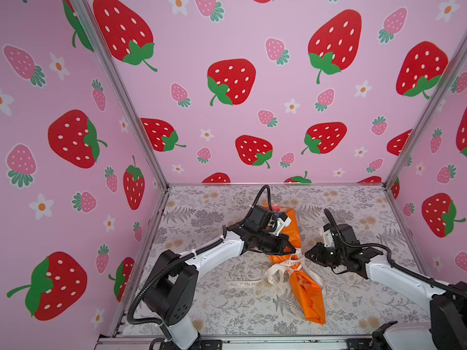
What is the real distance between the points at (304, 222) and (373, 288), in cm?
38.2
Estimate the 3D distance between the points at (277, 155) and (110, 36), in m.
0.75
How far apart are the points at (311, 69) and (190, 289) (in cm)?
83.2
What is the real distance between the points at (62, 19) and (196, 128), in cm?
49.9
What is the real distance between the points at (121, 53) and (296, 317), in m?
1.09
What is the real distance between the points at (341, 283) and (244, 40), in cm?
93.7
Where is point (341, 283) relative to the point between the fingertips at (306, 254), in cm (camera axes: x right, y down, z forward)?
13.9, 11.6, 2.8
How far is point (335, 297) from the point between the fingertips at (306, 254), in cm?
19.0
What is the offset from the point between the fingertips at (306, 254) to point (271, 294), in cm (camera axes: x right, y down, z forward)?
-13.0, 14.6, -0.2
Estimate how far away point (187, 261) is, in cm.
48.9
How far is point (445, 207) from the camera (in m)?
0.87
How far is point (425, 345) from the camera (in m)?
0.52
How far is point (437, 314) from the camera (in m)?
0.44
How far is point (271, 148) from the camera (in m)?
1.12
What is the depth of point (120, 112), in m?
0.92
